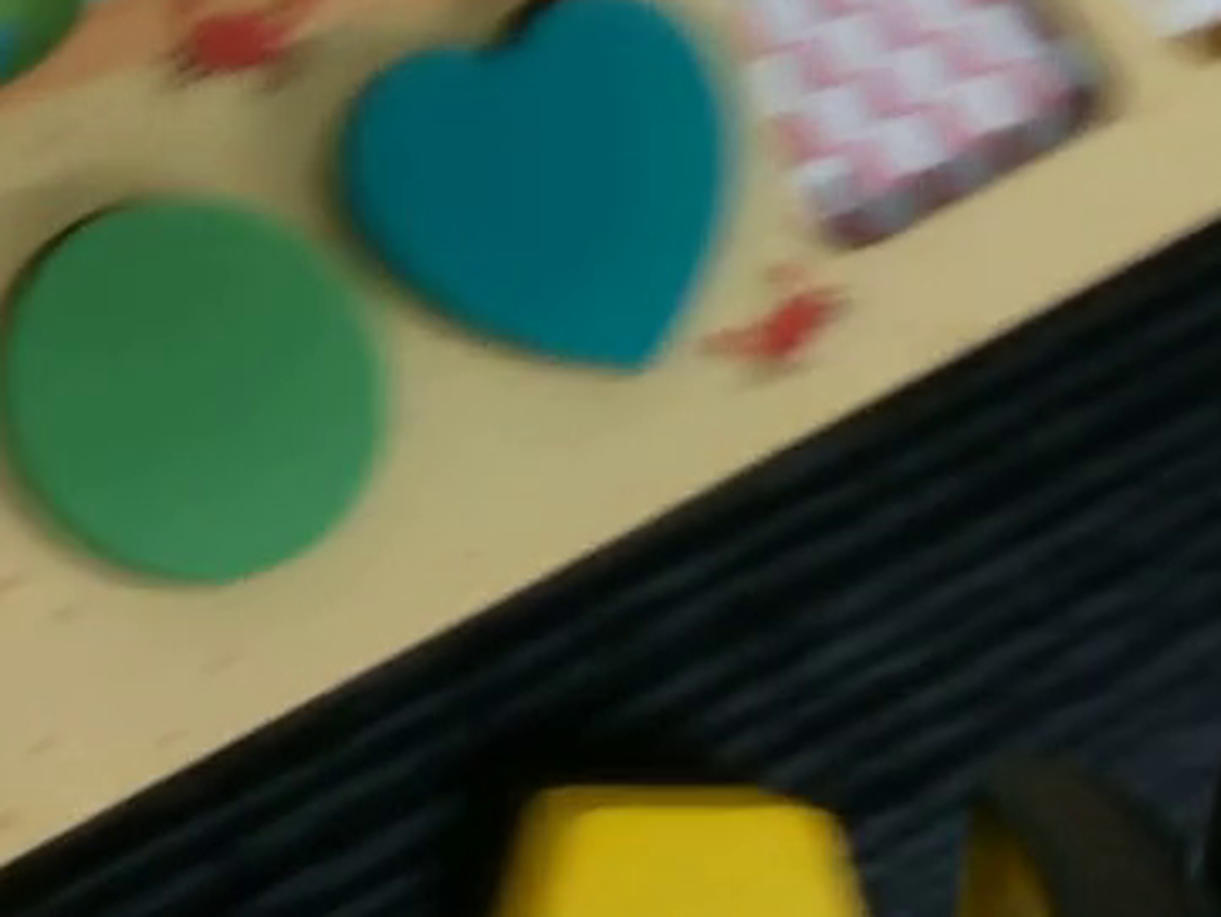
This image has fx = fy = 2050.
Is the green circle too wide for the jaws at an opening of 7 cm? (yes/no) No.
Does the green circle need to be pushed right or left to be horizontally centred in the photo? Right.
